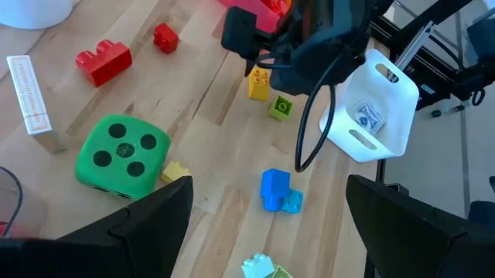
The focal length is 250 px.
Which way do you tap the green die @ (126, 146), right or left in this view, to close the gap between it and the yellow brick @ (260, 74)? Return JSON.
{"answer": "right"}

Ranked by vertical place in the image, with rank 1 nearest the top edge, which of the yellow brick @ (260, 74) or the green die @ (126, 146) has the lower-numbered rank? Return JSON.
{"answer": "the yellow brick"}

To pass between the green die @ (126, 146) and the yellow brick @ (260, 74) without going around either, which side of the yellow brick @ (260, 74) should the fingers skim past, right or left? Return JSON.
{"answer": "left"}

Suppose both were swapped for identical balls at the same spots. Which ball would appear tinier, the green die @ (126, 146) or the yellow brick @ (260, 74)? Return JSON.
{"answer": "the yellow brick"}

